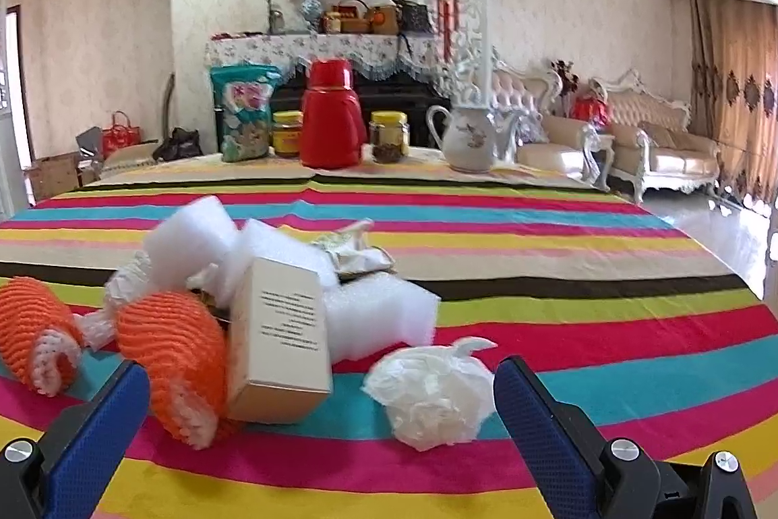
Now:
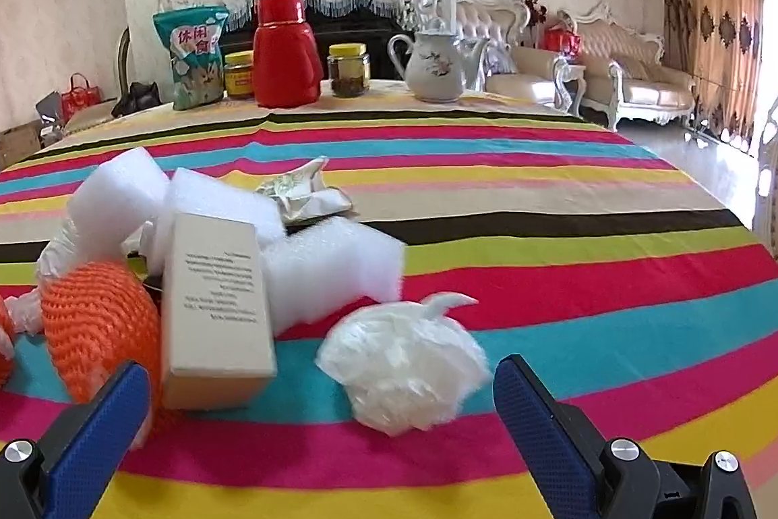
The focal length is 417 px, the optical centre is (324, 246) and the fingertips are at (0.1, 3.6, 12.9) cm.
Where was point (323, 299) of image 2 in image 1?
[369, 339]
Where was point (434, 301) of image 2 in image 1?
[463, 343]
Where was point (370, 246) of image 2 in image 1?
[410, 298]
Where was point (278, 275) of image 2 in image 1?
[334, 316]
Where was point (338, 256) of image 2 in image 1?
[383, 304]
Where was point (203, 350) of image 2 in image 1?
[274, 368]
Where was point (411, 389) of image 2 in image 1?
[443, 406]
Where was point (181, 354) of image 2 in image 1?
[256, 370]
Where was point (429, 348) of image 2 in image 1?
[458, 378]
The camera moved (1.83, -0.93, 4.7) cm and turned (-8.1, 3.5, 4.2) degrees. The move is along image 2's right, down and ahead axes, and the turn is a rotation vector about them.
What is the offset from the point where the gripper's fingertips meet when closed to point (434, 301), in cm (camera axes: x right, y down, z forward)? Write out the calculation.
Same point in image 1: (463, 343)
Lens distortion: too large to triangulate
Depth ≈ 20.6 cm
Right of the camera ≈ 5.6 cm
Down from the camera ≈ 2.8 cm
From the fingertips = (right, down, depth) − fingertips = (5.6, 2.8, 20.6) − (0.1, 3.6, 12.9) = (5.5, -0.8, 7.7) cm
Would the fingertips close on that exact spot? no
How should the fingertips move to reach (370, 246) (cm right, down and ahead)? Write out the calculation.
Same point in image 1: (410, 298)
Lens distortion: too large to triangulate
Depth ≈ 26.1 cm
Right of the camera = (x − centre x) × depth / focal length = (370 − 324) × 26.1 / 417 = 2.9 cm
Down from the camera = (y − centre y) × depth / focal length = (246 − 246) × 26.1 / 417 = 0.0 cm
From the fingertips = (right, down, depth) − fingertips = (2.9, 0.0, 26.1) − (0.1, 3.6, 12.9) = (2.8, -3.6, 13.2) cm
Would the fingertips close on that exact spot? no
